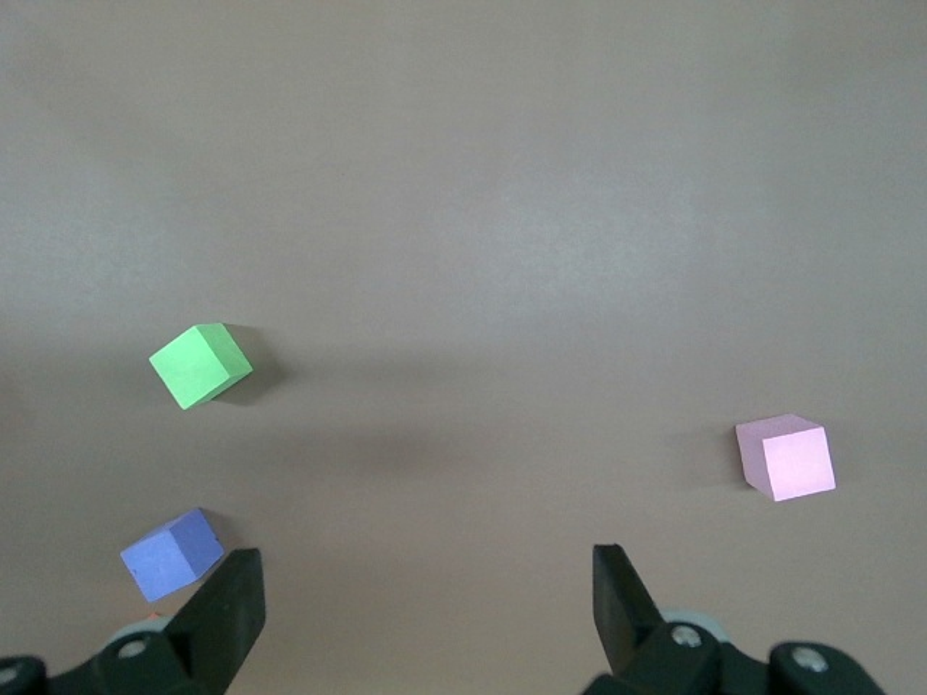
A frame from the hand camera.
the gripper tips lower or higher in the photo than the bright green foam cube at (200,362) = lower
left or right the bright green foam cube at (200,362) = left
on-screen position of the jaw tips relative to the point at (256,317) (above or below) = below
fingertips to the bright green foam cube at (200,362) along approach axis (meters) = 0.371
